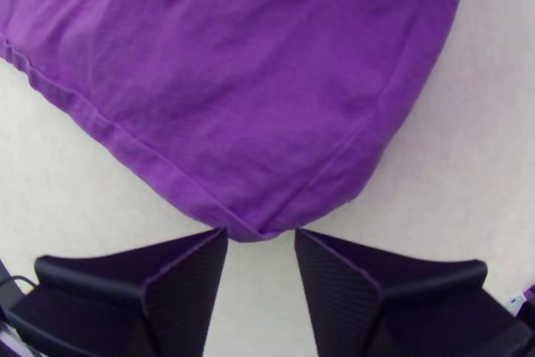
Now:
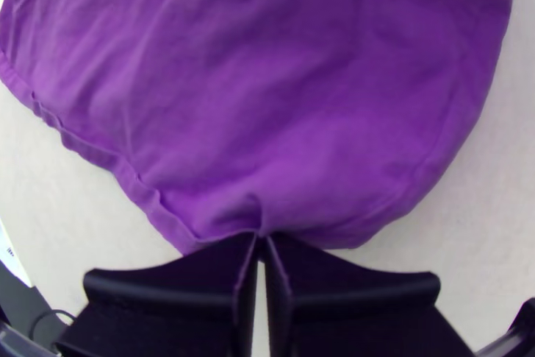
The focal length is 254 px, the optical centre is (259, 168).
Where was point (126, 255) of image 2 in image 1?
[81, 203]
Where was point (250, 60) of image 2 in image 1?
out of view
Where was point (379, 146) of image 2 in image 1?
[324, 74]
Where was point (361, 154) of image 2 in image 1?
[305, 80]
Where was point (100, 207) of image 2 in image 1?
[58, 151]
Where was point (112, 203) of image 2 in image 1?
[70, 145]
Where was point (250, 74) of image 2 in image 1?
[206, 7]
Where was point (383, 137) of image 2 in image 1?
[329, 67]
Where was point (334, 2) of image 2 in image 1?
out of view
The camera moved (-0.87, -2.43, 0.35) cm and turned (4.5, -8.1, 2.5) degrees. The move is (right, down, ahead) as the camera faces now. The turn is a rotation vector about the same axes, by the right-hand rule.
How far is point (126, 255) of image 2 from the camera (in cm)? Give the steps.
Same point in image 1: (81, 203)
Lens distortion: too large to triangulate
Depth by eye ≈ 18.0 cm
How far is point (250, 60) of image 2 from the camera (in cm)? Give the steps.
Same point in image 1: out of view, so can't triangulate
Depth by eye ≈ 9.7 cm
